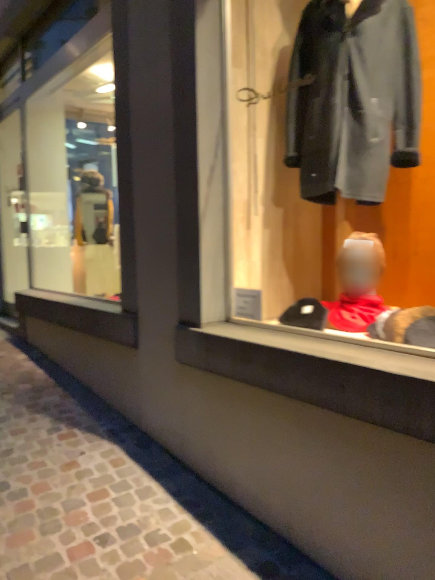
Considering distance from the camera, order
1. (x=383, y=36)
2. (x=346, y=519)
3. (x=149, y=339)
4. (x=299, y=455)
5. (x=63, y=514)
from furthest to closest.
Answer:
1. (x=149, y=339)
2. (x=383, y=36)
3. (x=63, y=514)
4. (x=299, y=455)
5. (x=346, y=519)

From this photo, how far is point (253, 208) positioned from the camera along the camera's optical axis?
2428 mm

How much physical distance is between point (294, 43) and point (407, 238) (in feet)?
3.50

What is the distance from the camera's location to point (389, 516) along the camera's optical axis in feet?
4.88

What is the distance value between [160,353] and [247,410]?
665 mm

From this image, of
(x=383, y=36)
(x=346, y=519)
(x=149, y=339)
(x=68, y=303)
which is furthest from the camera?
(x=68, y=303)

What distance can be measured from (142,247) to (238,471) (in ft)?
3.89

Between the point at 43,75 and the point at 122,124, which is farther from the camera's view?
the point at 43,75

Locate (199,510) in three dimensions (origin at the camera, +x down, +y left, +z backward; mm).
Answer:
(940, 71, -2023)

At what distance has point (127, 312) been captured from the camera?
2.75 m

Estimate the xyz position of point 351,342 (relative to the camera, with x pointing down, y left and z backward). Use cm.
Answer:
(20, -47, -169)

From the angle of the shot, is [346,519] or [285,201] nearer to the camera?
[346,519]

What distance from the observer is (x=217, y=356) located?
6.85ft

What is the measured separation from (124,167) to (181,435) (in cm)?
145

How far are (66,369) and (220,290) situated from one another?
6.36ft

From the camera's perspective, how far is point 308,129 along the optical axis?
7.36ft

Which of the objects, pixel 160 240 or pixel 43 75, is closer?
pixel 160 240

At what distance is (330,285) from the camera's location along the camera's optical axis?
2498mm

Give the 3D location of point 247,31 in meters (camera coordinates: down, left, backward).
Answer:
(-1.19, -0.14, -2.30)

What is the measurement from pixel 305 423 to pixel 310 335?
1.05ft

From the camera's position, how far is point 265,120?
243 cm

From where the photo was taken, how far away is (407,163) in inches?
89.9

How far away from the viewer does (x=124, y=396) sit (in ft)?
9.50
